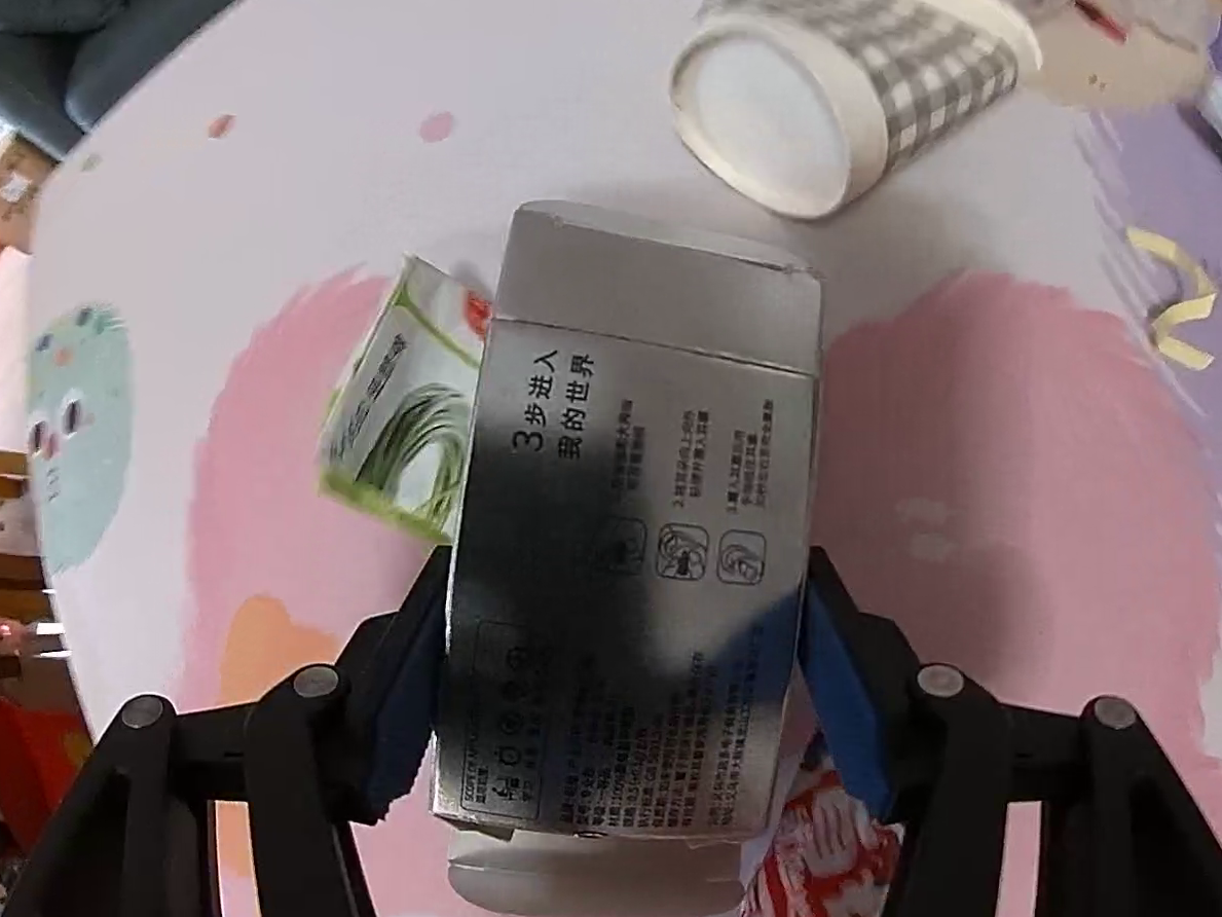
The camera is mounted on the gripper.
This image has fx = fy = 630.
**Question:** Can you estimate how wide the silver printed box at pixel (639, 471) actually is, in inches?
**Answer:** 2.3 inches

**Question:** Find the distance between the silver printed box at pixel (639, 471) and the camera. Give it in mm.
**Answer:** 104 millimetres

